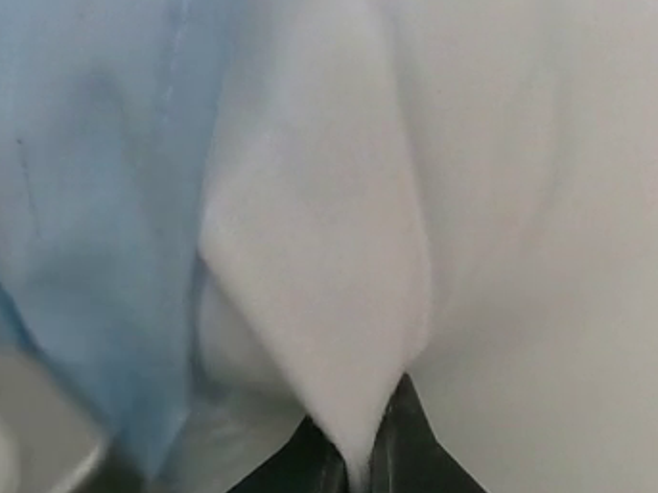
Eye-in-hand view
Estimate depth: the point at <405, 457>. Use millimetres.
Approximately 97 mm

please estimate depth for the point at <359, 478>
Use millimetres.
Approximately 92 mm

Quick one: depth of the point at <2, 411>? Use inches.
Approximately 5 in

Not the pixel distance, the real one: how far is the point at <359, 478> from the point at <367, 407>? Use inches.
Approximately 1 in

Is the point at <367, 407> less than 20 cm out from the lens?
Yes

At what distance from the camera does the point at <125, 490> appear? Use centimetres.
Approximately 13 cm

